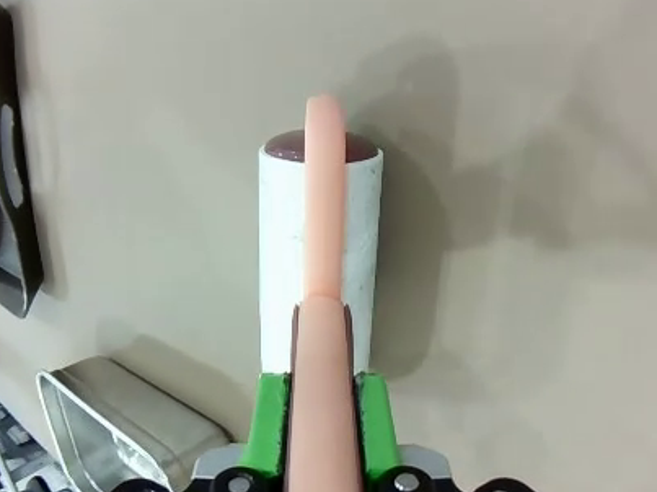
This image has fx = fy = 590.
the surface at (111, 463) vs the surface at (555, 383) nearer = the surface at (555, 383)
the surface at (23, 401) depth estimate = 0.656 meters
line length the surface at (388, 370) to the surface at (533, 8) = 0.156 meters
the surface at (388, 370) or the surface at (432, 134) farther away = the surface at (388, 370)
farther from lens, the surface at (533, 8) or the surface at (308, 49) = the surface at (308, 49)
